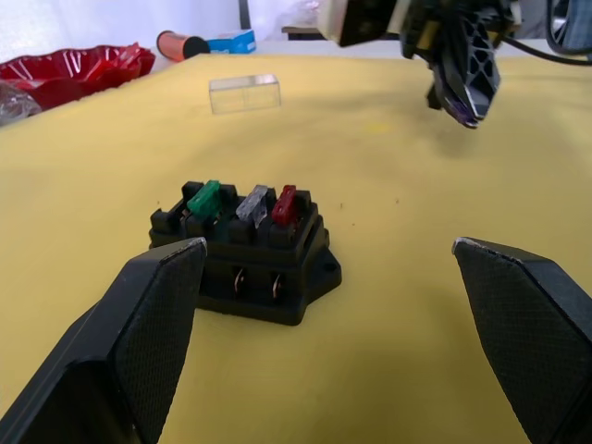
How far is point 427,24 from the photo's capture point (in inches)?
8.83

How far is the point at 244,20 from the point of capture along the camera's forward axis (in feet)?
3.99

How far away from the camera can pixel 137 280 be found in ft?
0.23

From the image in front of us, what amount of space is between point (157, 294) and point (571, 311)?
0.07 metres

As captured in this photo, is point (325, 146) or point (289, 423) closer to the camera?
point (289, 423)

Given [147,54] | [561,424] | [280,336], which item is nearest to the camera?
[561,424]

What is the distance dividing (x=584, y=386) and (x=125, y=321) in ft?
0.24

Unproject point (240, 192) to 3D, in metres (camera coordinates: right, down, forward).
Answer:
(-0.030, -0.016, 0.212)

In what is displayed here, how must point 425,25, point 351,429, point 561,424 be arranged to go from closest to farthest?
point 561,424, point 351,429, point 425,25

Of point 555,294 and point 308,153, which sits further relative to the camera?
point 308,153

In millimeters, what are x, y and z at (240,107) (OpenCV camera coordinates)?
(-49, -106, 346)

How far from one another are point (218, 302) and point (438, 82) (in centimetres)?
19.2

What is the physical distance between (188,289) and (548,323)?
74 millimetres

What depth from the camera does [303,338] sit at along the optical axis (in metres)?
0.12

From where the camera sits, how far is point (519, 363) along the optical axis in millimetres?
73

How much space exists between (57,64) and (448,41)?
0.58m

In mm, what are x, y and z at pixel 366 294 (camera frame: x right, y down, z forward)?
(28, 28, 138)

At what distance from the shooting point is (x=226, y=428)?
0.324 feet

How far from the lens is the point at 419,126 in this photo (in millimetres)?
269

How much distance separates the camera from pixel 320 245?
0.15 meters

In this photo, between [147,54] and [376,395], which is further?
[147,54]

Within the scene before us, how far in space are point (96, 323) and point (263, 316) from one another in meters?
0.08

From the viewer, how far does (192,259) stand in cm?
9.2
